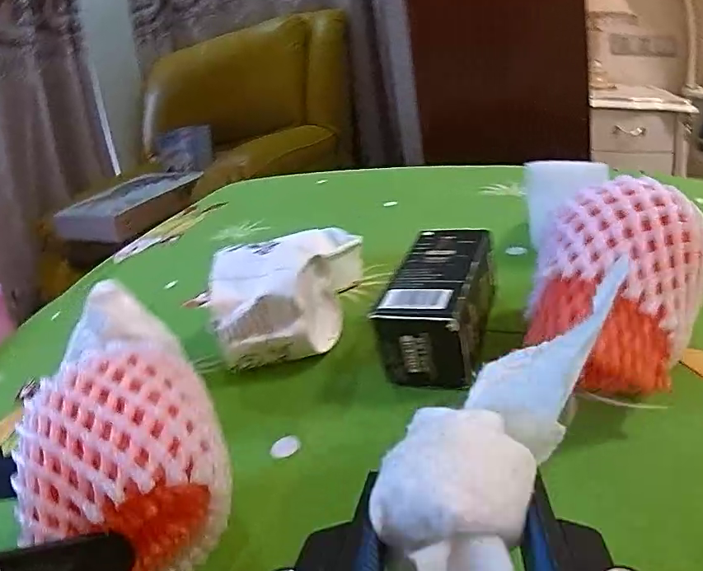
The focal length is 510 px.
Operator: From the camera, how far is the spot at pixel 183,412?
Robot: 5.8 inches.
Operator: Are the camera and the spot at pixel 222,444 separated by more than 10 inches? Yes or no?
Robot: no
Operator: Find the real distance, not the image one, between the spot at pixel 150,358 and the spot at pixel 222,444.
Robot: I'd say 1.5 inches.
